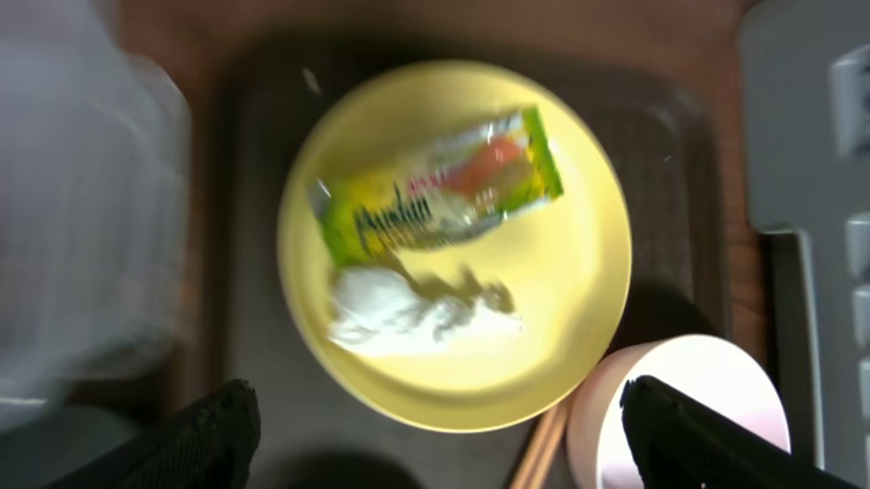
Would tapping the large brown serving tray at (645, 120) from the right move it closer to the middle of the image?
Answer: yes
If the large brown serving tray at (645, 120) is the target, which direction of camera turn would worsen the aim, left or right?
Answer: left
